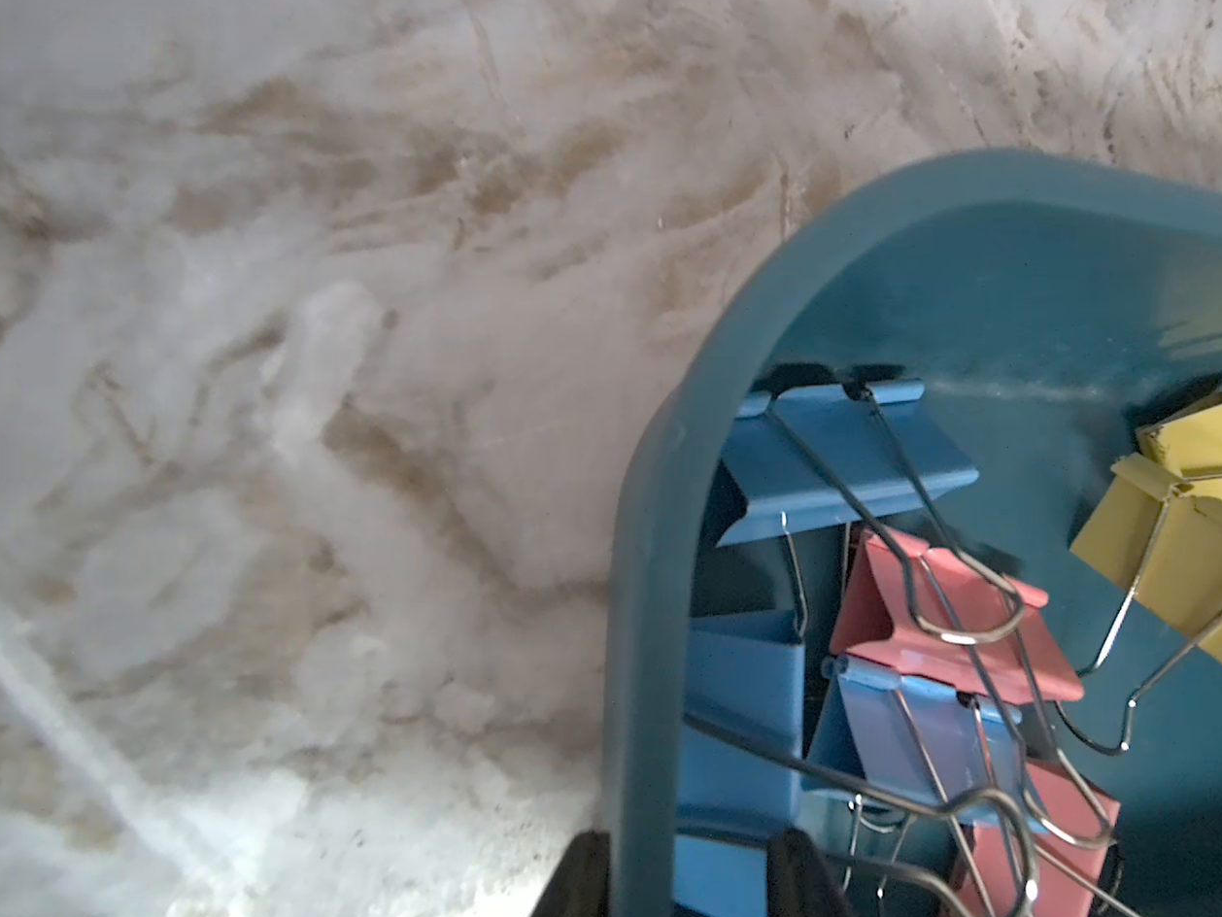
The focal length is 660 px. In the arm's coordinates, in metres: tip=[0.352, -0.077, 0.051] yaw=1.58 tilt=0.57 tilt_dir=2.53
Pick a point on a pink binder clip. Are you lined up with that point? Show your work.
Pink binder clip: at (876, 632)
Going straight down, the gripper lands at: (661, 800)
Offset right in the image ≈ 0.043 m
Offset up in the image ≈ 0.024 m
Image right, in the arm's axes = (cos(yaw), sin(yaw)) = (cos(1.58), sin(1.58)) = (-0.009, 1.000)
Image up, in the arm's axes = (-sin(yaw), cos(yaw)) = (-1.000, -0.009)
Move = offset right × image right + offset up × image up = 0.043 × (-0.009, 1.000) + 0.024 × (-1.000, -0.009) = (-0.024, 0.043) m
New position = tip + move = (0.352, -0.077) + (-0.024, 0.043) = (0.328, -0.034) m
Distance to move = √((-0.024)² + 0.043²) = 0.049 m
Lined up (within 0.02 m)? 0.049 ≥ 0.02, so no
